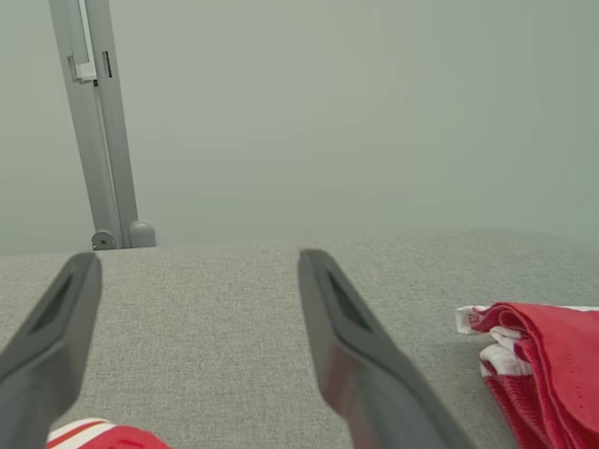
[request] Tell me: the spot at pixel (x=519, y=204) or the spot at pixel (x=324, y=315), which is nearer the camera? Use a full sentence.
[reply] Comparing the spot at pixel (x=519, y=204) with the spot at pixel (x=324, y=315), the nearer to the camera is the spot at pixel (x=324, y=315).
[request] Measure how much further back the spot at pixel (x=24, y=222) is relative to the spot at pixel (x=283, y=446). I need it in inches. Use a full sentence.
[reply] From the viewpoint, the spot at pixel (x=24, y=222) is farther than the spot at pixel (x=283, y=446) by approximately 17.2 inches.
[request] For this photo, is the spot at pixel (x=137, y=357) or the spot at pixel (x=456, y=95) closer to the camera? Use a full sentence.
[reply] Between the spot at pixel (x=456, y=95) and the spot at pixel (x=137, y=357), the nearer to the camera turns out to be the spot at pixel (x=137, y=357).
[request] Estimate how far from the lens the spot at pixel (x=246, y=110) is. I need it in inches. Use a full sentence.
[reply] The spot at pixel (x=246, y=110) has a depth from the camera of 27.8 inches.
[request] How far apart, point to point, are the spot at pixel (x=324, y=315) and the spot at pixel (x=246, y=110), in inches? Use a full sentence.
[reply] A straight line from the spot at pixel (x=324, y=315) to the spot at pixel (x=246, y=110) would be 25.3 inches long.
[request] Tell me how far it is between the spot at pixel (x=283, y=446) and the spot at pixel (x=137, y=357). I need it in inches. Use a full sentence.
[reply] A string stretched from the spot at pixel (x=283, y=446) to the spot at pixel (x=137, y=357) would measure 4.3 inches.
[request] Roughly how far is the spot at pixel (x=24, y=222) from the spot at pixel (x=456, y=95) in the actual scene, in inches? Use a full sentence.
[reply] The spot at pixel (x=24, y=222) and the spot at pixel (x=456, y=95) sit about 25.6 inches from each other.
